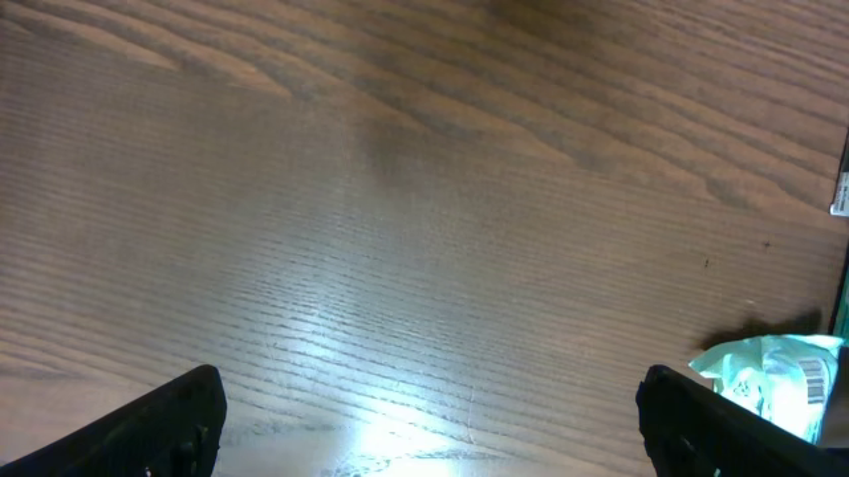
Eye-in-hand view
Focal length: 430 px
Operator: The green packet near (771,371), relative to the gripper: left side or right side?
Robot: Right.
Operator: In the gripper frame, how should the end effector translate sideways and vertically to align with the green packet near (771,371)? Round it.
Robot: 8 inches right, 4 inches down.
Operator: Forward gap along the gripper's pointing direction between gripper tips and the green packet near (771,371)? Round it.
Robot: 4 inches.
